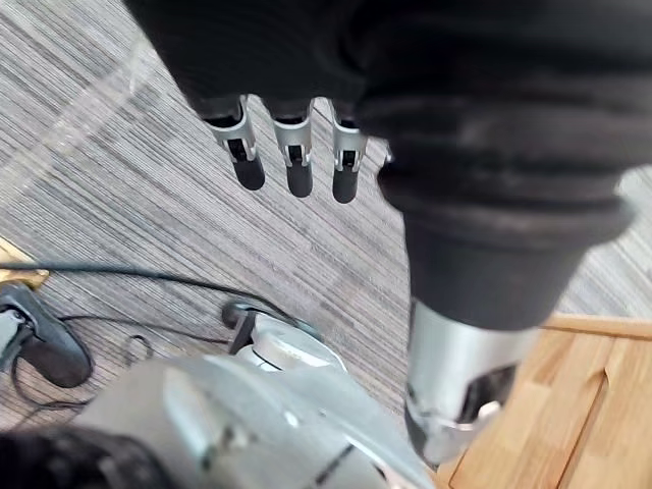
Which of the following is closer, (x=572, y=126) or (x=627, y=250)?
(x=572, y=126)

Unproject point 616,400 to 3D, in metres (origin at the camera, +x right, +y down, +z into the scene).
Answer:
(0.394, 0.201, 0.416)

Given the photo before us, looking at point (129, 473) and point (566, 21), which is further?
point (129, 473)

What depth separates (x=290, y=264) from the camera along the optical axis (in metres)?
0.570

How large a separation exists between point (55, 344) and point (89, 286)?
94 millimetres

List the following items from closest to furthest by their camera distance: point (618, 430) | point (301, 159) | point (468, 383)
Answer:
point (468, 383), point (301, 159), point (618, 430)

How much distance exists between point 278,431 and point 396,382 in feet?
1.837

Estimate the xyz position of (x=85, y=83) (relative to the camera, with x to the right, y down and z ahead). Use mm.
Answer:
(-405, -283, 505)

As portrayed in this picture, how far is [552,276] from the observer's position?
0.169 feet

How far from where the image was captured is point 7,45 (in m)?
0.474

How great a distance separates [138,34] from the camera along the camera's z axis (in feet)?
1.736

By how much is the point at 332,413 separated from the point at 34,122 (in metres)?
0.644

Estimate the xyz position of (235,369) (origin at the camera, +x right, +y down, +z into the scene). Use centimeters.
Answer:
(-4.1, 4.9, 13.2)

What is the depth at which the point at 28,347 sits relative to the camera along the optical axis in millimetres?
449

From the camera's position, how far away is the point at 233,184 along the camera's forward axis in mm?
554

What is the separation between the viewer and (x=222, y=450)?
0.097 m

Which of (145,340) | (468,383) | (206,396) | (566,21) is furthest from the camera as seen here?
(145,340)

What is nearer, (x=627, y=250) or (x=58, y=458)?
(x=58, y=458)

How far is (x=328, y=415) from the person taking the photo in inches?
5.39

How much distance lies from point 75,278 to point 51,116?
262 millimetres

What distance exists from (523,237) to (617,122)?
0.017 m

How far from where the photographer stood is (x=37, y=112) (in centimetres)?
48.3

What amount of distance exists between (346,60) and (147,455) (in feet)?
0.382
